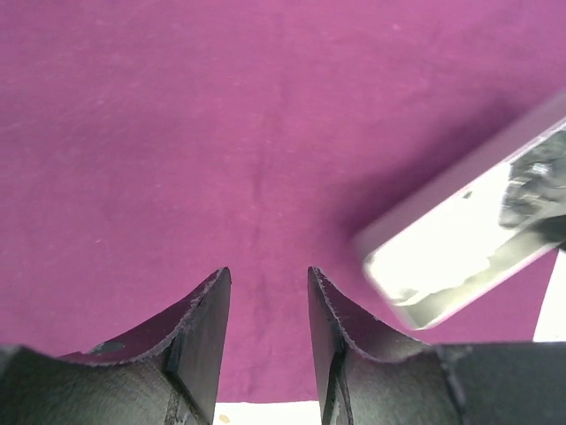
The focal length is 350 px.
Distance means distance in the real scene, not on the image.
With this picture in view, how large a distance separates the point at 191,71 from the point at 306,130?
92 mm

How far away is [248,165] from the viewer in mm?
262

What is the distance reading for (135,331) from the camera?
0.083 meters

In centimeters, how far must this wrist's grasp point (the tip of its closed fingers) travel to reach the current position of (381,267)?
12.2

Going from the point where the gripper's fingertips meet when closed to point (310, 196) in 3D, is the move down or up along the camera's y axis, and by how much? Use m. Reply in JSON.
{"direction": "up", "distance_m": 0.040}

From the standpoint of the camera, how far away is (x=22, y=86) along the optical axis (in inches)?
8.81

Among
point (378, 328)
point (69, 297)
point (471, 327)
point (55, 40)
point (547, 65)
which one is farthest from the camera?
point (471, 327)

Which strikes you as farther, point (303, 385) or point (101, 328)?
point (303, 385)

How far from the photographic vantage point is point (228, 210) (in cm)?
26.8

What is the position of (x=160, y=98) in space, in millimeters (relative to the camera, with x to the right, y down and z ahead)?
(-90, -82, 240)

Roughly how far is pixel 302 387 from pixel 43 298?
0.759 feet

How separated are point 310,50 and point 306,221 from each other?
12.9cm

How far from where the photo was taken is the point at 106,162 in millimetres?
244

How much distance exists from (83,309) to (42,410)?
0.894ft

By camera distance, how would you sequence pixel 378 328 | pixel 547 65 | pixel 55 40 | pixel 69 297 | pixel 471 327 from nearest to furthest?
pixel 378 328, pixel 55 40, pixel 69 297, pixel 547 65, pixel 471 327

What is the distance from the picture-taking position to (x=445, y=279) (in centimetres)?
26.8

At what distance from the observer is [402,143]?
27.9 centimetres

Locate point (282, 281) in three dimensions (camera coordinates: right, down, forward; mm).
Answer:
(-5, 55, 291)

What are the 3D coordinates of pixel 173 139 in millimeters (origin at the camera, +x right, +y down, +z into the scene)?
(-83, -55, 248)

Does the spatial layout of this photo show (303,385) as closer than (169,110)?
No

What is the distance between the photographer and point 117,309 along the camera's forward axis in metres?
0.272

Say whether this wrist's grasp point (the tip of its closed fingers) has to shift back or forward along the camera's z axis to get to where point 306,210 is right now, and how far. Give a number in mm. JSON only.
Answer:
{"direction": "forward", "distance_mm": 131}

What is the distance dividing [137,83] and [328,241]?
0.608 feet

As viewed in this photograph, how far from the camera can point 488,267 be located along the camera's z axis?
0.873ft

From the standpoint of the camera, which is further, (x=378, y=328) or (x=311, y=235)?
(x=311, y=235)

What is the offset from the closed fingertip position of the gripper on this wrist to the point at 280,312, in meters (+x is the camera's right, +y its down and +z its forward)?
(0.001, 0.059, 0.150)

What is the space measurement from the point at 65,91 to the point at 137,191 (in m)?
0.080
